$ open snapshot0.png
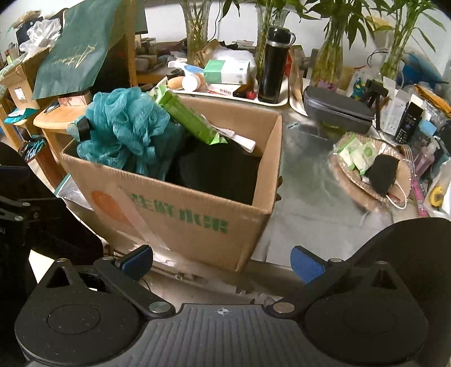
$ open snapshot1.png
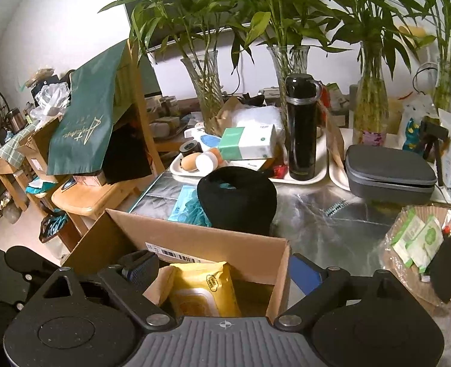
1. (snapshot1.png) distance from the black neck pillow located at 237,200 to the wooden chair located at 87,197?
Just about 63.6 cm.
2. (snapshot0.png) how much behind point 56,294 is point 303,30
My estimate is 79.2 cm.
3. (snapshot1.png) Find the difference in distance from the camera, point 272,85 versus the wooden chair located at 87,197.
Just about 34.4 cm.
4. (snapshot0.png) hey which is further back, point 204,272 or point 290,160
That would be point 290,160.
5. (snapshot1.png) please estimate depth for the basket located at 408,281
25.2 cm.
